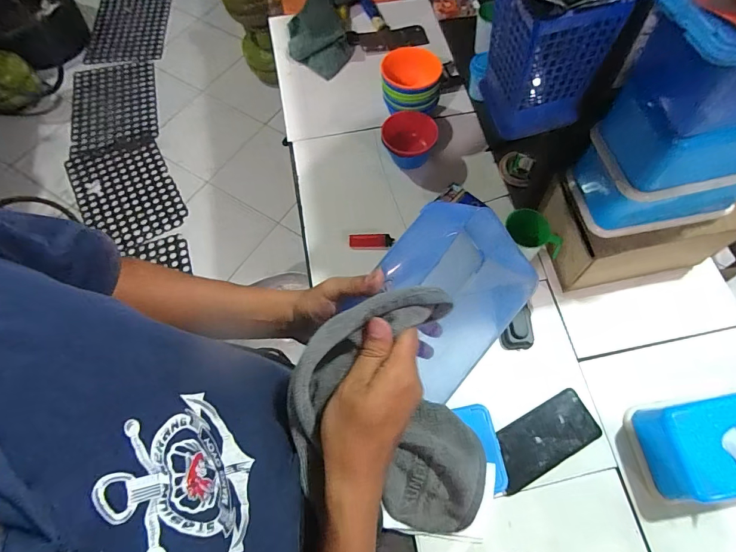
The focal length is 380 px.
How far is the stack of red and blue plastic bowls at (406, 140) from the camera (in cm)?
74.2
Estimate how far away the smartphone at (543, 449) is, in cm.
55.4
